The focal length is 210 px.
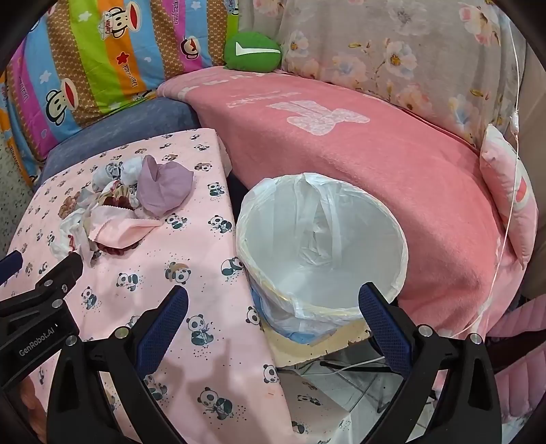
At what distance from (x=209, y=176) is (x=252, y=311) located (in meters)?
0.253

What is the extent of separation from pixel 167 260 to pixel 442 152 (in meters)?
0.722

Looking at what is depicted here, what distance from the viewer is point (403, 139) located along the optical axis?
46.4cm

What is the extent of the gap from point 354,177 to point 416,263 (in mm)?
196

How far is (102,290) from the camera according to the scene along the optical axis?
20.6 centimetres

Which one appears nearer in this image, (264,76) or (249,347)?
(249,347)

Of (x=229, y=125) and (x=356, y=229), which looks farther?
(x=229, y=125)

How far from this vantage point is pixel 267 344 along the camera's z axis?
198mm

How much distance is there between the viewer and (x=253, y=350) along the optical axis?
18.7cm

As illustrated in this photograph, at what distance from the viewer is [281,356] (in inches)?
15.12

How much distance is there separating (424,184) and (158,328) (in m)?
0.457

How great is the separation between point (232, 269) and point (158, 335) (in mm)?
172

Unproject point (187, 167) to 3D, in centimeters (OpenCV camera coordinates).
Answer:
(-16.9, -12.3, 37.9)

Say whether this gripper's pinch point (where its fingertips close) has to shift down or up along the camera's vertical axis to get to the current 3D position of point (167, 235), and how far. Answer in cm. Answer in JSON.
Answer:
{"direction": "up", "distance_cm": 2.9}

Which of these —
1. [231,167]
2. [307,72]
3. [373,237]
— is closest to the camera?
[373,237]

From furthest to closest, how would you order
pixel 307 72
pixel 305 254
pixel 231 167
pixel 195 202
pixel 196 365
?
pixel 307 72 > pixel 231 167 > pixel 305 254 > pixel 195 202 > pixel 196 365

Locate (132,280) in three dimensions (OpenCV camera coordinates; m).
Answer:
(-0.183, 0.065, 0.223)

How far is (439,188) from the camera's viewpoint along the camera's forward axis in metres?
0.334

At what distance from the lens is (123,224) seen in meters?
0.233

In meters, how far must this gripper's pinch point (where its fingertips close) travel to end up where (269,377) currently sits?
0.115

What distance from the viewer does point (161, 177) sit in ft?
0.978

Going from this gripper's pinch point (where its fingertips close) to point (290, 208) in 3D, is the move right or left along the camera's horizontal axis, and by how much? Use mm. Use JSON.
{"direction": "right", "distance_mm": 29}

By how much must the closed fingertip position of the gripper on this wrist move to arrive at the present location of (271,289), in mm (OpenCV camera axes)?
(-4, 25, 86)

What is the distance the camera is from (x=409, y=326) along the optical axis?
2.53 inches

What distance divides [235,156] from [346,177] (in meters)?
0.367

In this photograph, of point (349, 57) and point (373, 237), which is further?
point (349, 57)

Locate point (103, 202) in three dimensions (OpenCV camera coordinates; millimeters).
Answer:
(-259, -42, 242)
